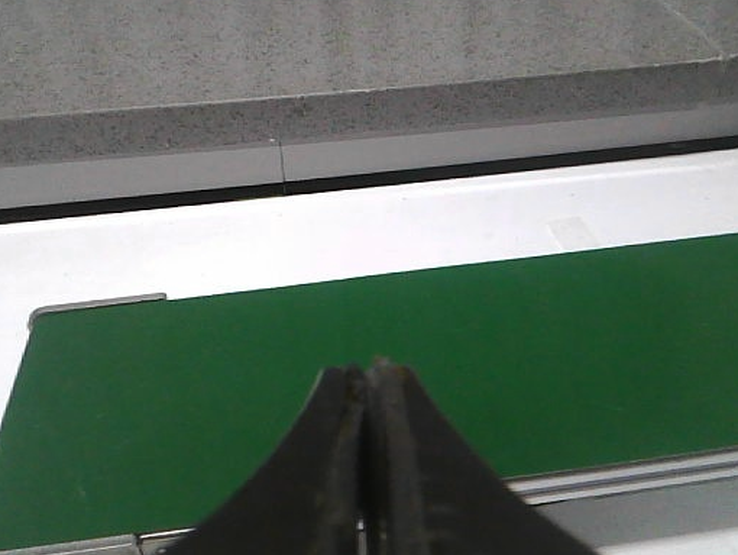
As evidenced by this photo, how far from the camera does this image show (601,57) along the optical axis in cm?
59.9

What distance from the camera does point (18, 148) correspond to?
55.9cm

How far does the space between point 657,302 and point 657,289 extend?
0.039ft

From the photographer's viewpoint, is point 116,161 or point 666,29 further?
point 666,29

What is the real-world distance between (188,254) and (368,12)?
1.013ft

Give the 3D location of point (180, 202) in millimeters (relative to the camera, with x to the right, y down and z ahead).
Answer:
(-166, -66, 620)

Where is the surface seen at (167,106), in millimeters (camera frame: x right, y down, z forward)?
(-158, -133, 550)

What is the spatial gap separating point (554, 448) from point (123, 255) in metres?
0.375

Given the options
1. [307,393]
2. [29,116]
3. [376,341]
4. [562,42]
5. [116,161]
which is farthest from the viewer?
[562,42]

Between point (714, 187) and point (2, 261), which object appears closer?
point (2, 261)

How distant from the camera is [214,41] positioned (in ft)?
2.104

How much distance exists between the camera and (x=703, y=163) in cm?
65.1

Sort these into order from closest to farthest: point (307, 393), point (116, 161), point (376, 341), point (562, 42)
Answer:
point (307, 393) → point (376, 341) → point (116, 161) → point (562, 42)

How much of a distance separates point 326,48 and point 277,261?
205 millimetres

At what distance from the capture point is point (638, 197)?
2.005ft

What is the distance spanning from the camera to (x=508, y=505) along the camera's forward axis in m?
0.073

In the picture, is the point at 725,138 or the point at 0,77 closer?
the point at 0,77

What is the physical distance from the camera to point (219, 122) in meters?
0.565

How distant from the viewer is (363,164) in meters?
0.622

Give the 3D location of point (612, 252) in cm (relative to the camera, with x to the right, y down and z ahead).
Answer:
(15.3, -1.6, 44.9)

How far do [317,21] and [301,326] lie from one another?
385 millimetres

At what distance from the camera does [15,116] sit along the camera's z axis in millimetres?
541

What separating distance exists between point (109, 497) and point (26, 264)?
0.297 metres
